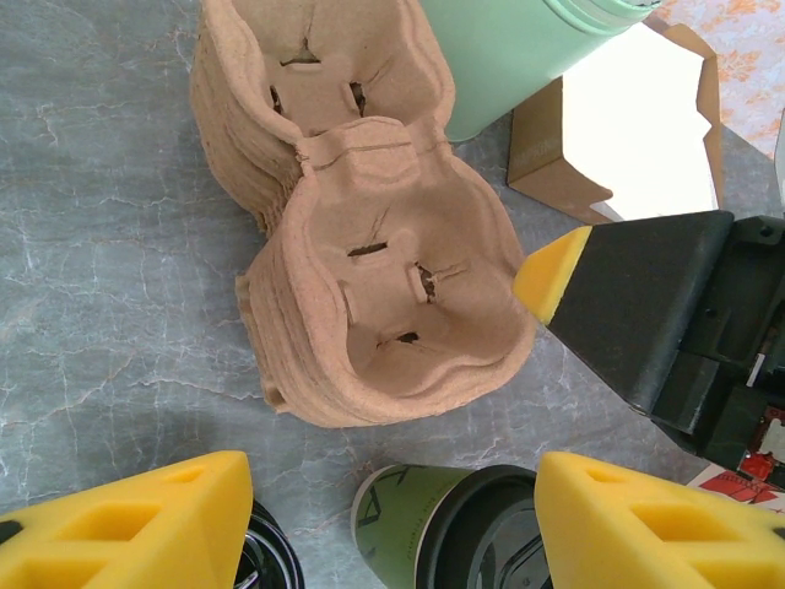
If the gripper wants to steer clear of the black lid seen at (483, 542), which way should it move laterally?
left
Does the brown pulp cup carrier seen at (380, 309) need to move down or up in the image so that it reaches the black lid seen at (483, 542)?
down
